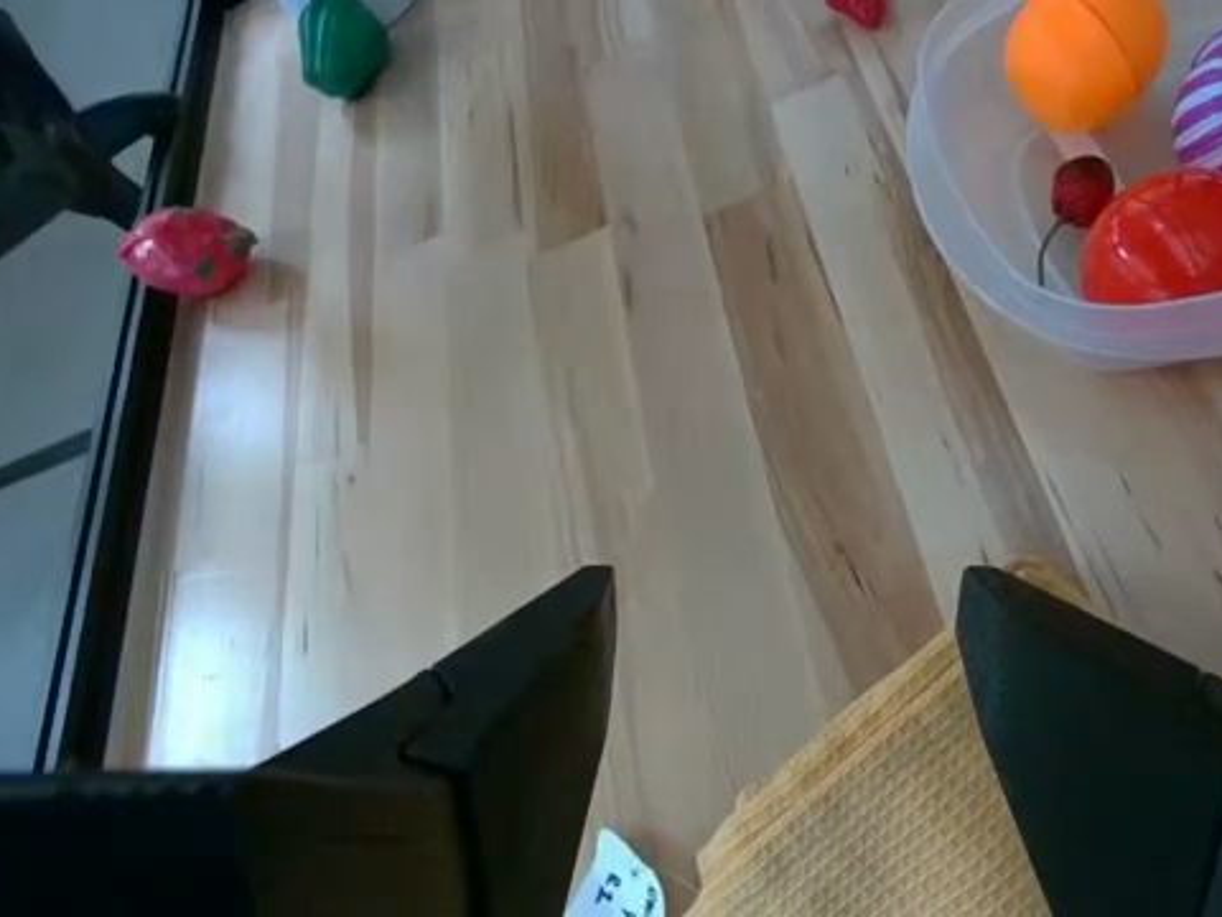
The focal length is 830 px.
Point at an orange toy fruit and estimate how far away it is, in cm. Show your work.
Position in the image: (1088, 47)
Endpoints: (1006, 66), (1159, 66)
Size in the image = 1159 − 1006 = 153 px
Actual size ≈ 5.1 cm
Depth = focal length × actual size ÷ size in the image = 830 × 5.1 ÷ 153 = 27.7 cm
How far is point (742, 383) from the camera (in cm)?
33.2
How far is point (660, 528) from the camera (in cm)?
31.7
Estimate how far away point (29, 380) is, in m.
2.065
